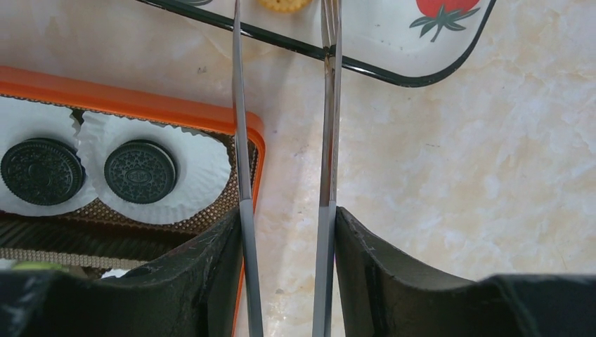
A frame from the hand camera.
[request] Estimate how far pixel (160, 16) lies from pixel (471, 216) in the physical scene. (in cm)
[reply] 29.7 cm.
[request] Find the depth of pixel (160, 16). (in cm)
[reply] 19.3 cm.
[request] Tell me the distance between the camera and pixel (227, 138). (in cm)
[reply] 21.1 cm.
[request] What depth does the camera see pixel (109, 143) at? (in cm)
[reply] 20.2 cm.
[request] Who is nearer to the camera, pixel (471, 216) or pixel (373, 111)?
[reply] Pixel (373, 111).
[request] Is pixel (275, 67) at less than 10 cm from the camera? True or false?
[reply] False.
[request] What's the distance from my viewpoint to pixel (415, 118)? (in cm)
[reply] 23.7 cm.
